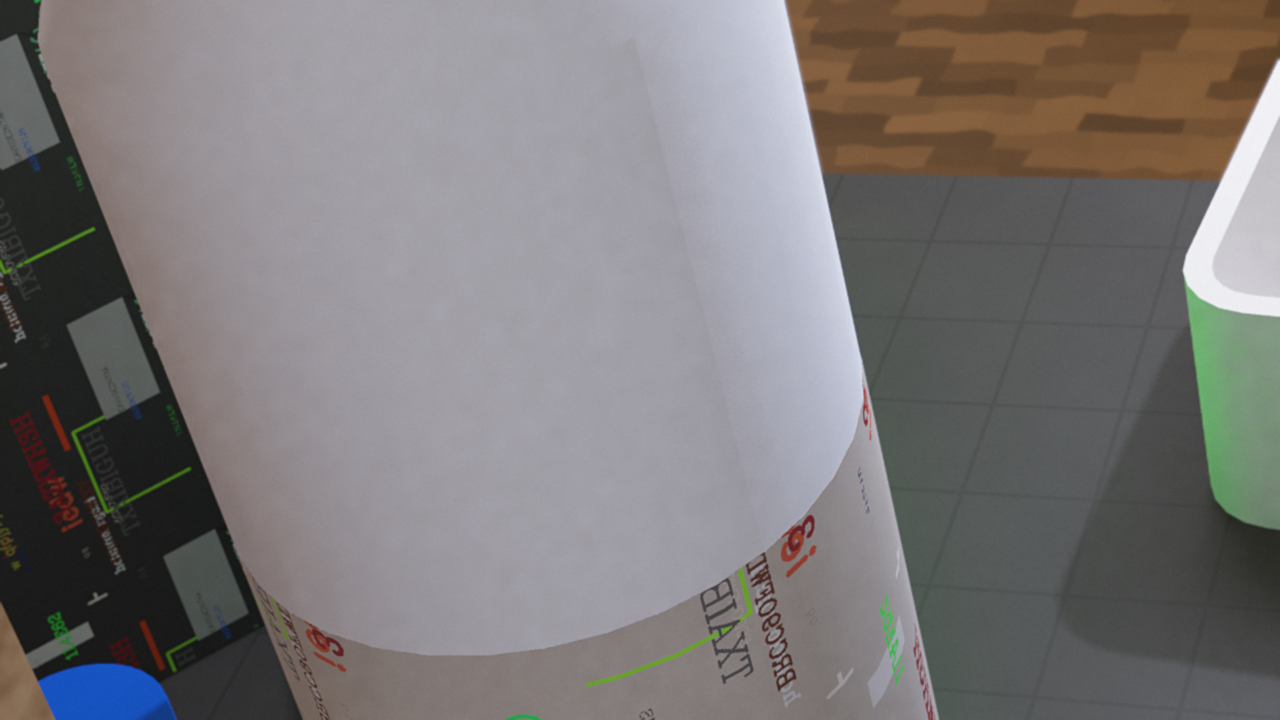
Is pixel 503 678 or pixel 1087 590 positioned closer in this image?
pixel 503 678

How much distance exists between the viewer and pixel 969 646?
58.0 centimetres

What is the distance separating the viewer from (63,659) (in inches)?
23.86

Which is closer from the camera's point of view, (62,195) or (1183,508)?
(62,195)

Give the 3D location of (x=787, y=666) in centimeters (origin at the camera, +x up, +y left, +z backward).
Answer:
(-4.0, -1.9, -39.1)

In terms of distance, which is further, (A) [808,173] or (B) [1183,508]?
(B) [1183,508]

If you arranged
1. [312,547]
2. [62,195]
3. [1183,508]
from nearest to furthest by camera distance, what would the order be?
[312,547] < [62,195] < [1183,508]

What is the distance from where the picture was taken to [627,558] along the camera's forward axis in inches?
14.48

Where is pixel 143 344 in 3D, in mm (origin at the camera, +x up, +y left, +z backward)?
(3, 95, -581)

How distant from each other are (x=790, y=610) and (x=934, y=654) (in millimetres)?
198

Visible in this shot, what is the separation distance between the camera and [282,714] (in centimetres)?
60.6

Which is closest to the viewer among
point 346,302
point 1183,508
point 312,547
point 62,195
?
point 346,302

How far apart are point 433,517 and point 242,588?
0.876 ft

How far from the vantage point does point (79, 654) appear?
607 mm

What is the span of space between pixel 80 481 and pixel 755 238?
262 mm

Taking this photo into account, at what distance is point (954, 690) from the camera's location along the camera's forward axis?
57.1 cm

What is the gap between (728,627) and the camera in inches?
14.99

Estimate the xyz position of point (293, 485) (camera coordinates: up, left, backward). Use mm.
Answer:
(-15, 42, -367)

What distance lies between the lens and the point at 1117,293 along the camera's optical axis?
0.654m

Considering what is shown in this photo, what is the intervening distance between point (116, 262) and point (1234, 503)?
220mm

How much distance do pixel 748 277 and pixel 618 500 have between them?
0.101 feet

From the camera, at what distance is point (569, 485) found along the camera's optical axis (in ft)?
1.178

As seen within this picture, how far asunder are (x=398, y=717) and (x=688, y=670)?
0.126 ft
